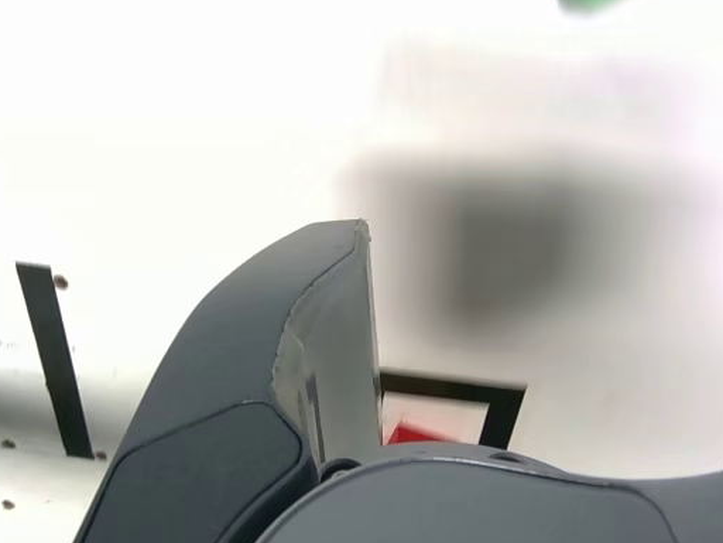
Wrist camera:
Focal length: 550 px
<question>Need the closer of point [576, 437] and point [695, 156] to the camera. Reply in plain English.</question>
<answer>Point [695, 156] sits closer.</answer>
<question>What's the camera's distance to point [455, 434]? No need to be exact. Reply in plain English.</question>
<answer>The camera is 33 cm from point [455, 434].</answer>
<question>Is point [565, 444] nearer to the point the photo was taken from than point [43, 14]?</question>
<answer>No.</answer>
<question>Calculate the distance from point [589, 156] to point [695, 24]. No need to be exact. Reply in plain English.</question>
<answer>Roughly 6 cm in a straight line.</answer>
